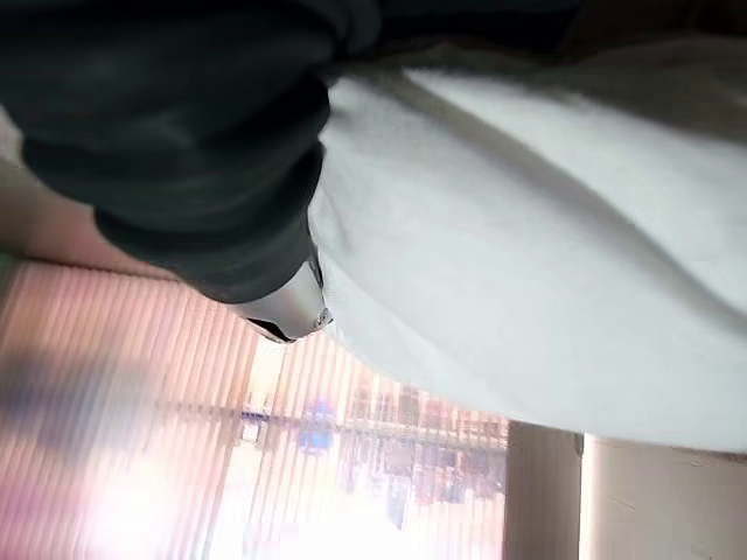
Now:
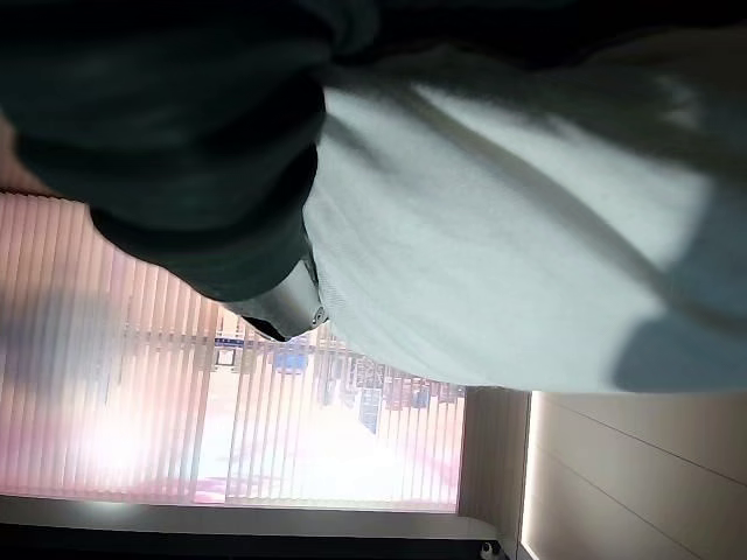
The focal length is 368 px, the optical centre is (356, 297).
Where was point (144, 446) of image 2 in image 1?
[158, 524]
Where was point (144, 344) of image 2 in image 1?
[173, 414]
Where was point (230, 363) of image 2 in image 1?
[254, 439]
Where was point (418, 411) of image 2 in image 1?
[451, 507]
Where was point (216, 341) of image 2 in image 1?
[243, 414]
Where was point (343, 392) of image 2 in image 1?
[369, 479]
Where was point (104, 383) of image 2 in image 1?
[129, 452]
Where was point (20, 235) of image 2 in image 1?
[79, 303]
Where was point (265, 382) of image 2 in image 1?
[287, 461]
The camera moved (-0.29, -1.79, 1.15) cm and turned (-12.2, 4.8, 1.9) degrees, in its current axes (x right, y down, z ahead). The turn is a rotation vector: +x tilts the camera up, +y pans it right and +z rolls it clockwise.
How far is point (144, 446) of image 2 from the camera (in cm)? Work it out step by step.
Same point in image 1: (158, 524)
Lens distortion: small
Without the rotation = (158, 524) rotated by (12.2, -4.8, -1.9) degrees = (145, 441)
Parallax in y = 441 − 446 = -5 px, too small to triangulate
Depth by eye ≈ 162.1 cm
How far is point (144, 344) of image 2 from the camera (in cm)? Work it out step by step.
Same point in image 1: (173, 414)
Lens distortion: small
Without the rotation = (173, 414) rotated by (12.2, -4.8, -1.9) degrees = (145, 342)
Parallax in y = 342 − 344 = -2 px, too small to triangulate
Depth by eye ≈ 163.1 cm
